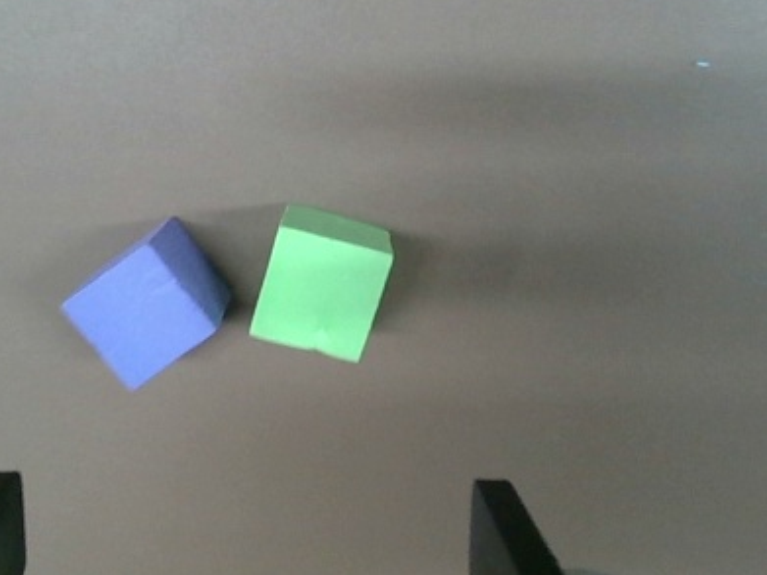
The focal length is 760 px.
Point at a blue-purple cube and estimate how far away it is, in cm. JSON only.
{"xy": [157, 299], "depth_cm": 39.2}
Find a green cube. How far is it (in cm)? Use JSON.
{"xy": [332, 261], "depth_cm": 38.2}
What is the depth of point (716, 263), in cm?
43.3
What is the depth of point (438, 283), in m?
0.444
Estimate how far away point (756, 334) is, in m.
0.442
